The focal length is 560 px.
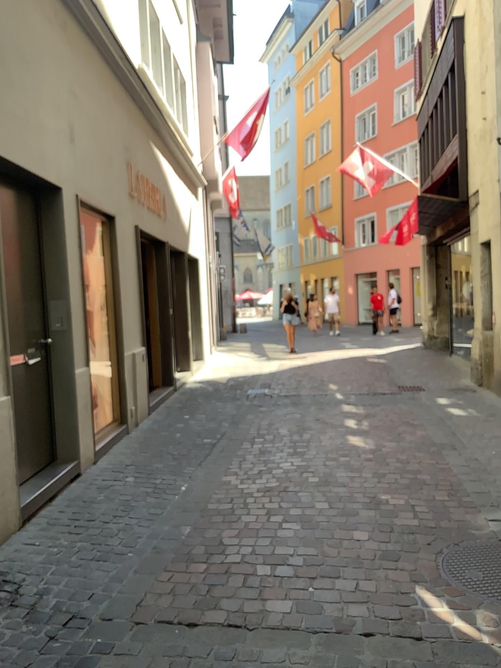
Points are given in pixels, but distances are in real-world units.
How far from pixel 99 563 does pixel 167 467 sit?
173cm

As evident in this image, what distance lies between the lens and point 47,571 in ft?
9.75

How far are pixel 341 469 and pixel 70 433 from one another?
2213 mm

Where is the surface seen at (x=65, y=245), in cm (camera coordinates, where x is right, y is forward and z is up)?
(-147, 446, 68)

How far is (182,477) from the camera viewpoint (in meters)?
4.49

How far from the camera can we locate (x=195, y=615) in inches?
98.7

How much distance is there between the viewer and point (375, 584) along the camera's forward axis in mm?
2711

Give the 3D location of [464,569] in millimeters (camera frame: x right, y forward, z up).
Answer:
(1082, 2871, -1204)

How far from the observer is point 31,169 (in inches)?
152

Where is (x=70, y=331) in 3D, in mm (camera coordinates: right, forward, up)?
(-1460, 4555, 5)

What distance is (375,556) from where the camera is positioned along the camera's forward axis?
3.01 meters

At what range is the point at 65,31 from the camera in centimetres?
473

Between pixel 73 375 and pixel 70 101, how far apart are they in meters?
2.30

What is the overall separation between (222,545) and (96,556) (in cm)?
70

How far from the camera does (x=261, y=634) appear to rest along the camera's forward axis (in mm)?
2348

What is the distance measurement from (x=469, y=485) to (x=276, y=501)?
143cm

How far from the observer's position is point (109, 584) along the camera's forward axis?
283cm
